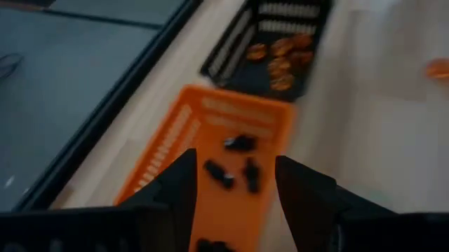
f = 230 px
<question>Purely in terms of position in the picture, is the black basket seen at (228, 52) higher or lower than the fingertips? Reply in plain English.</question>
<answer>The black basket seen at (228, 52) is higher in the picture.</answer>
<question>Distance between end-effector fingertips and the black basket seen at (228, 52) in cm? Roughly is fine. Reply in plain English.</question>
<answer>Roughly 21 cm.</answer>
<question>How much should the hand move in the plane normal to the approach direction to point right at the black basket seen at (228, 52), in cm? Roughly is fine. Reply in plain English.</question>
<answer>To center the black basket seen at (228, 52) on the tool axis, the gripper moves 1 cm left and 5 cm up.</answer>
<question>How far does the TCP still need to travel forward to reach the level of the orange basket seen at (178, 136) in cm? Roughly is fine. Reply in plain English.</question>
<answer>Still 12 cm.</answer>
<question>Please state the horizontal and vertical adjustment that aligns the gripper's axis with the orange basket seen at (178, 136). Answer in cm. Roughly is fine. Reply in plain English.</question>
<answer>The gripper should go 6 cm left and 3 cm down.</answer>
